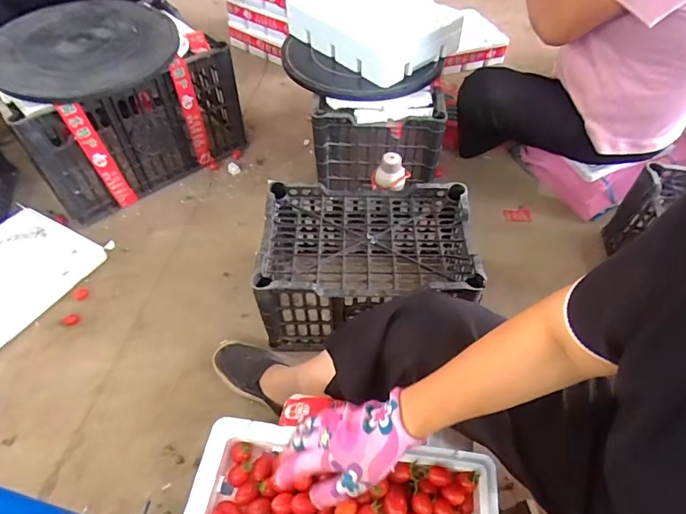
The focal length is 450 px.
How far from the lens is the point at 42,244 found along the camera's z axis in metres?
1.036

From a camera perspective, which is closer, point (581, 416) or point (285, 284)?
point (581, 416)

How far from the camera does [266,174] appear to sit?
1.213m

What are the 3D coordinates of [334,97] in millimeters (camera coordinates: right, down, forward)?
(-16, -342, 960)

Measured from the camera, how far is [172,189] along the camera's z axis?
1.155 m

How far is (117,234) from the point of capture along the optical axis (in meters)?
1.071

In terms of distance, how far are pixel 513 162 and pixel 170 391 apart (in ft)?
3.298

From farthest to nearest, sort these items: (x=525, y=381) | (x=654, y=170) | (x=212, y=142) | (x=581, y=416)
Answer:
(x=212, y=142) > (x=654, y=170) > (x=581, y=416) > (x=525, y=381)

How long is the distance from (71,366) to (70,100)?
511 mm

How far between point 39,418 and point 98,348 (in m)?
0.147

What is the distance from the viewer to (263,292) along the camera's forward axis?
75.1 cm

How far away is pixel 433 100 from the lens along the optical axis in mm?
994

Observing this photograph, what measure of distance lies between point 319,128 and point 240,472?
2.264 ft

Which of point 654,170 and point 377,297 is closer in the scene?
point 377,297

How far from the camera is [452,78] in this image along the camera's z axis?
148.7 centimetres

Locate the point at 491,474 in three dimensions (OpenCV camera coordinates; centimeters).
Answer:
(17.6, 25.7, 52.3)

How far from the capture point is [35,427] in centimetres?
80.7

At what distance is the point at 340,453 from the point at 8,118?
89.2 centimetres

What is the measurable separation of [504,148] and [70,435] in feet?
3.855

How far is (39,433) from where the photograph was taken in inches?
31.82

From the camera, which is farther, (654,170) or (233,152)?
(233,152)

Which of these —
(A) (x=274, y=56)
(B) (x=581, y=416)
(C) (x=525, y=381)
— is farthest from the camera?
(A) (x=274, y=56)

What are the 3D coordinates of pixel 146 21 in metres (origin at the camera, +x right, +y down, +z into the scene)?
(-0.430, -0.518, 1.008)
